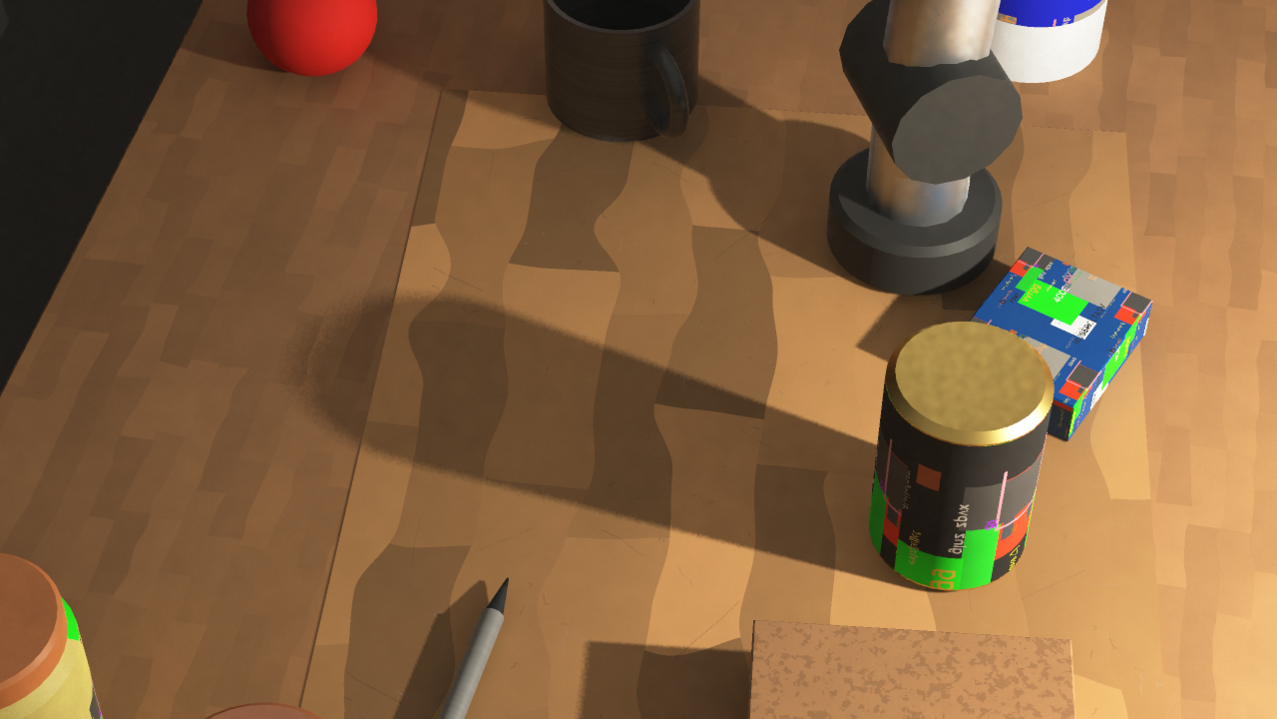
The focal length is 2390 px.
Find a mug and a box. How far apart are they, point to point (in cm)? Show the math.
Mug: pixel (622, 66), depth ≈ 128.0 cm
Box: pixel (1068, 329), depth ≈ 118.7 cm
Difference in the image plane ≈ 26.4 cm
Depth difference = 128.0 - 118.7 = 9.3 cm
Straight-line distance = sqrt(difference in the image plane^2 + depth difference^2) = sqrt(26.4^2 + 9.3^2) = 28.0 cm
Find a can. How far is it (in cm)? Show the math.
Location: (959, 453)
Edge pixels: (935, 588), (980, 322)
Size in pixels = sqrt((980 - 935)^2 + (588 - 322)^2) = 270 px
Actual size ≈ 12.6 cm
Distance = focal length * actual size / size in pixels = 2390 * 12.6 / 270 = 111.5 cm
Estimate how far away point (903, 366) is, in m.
1.054
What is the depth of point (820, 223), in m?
1.276
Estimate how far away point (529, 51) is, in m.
1.374
